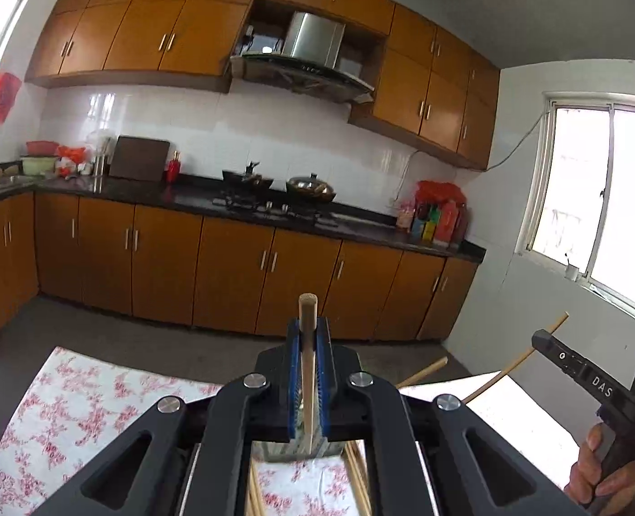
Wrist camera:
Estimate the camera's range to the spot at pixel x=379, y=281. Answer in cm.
170.7 cm

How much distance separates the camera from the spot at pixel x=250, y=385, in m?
0.072 m

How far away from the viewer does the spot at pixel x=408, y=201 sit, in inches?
86.8 in

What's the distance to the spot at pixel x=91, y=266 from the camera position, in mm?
1203 mm

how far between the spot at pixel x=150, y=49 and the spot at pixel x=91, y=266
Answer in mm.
1317 mm

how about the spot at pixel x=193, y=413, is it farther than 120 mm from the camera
nope

